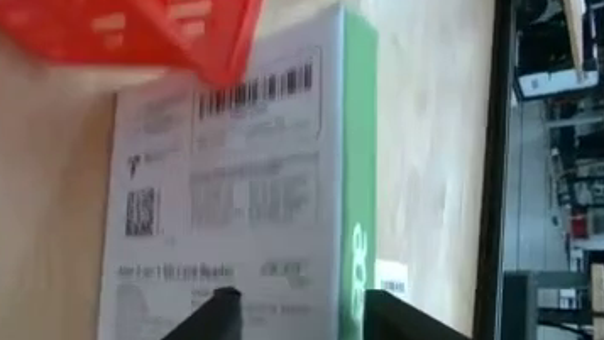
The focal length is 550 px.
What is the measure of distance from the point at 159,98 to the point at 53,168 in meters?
0.037

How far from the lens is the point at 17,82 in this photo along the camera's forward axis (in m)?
0.144

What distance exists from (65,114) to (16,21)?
1.19 inches

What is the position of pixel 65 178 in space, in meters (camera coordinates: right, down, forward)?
(-0.070, 0.002, 0.155)

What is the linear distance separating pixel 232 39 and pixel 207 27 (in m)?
0.010

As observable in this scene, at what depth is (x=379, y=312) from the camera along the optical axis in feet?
0.307

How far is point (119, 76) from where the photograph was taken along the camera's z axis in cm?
17.9

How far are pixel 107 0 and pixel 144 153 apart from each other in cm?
5.0

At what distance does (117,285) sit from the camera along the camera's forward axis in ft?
0.511

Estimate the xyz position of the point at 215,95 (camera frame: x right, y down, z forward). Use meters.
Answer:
(-0.023, -0.020, 0.147)

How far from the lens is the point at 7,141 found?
0.139 meters

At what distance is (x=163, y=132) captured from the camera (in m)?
0.157

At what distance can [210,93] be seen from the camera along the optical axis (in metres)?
0.148

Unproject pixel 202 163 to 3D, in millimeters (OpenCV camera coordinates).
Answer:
(-26, -2, 142)

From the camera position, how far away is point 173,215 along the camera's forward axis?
0.146 meters

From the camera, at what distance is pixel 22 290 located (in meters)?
0.138
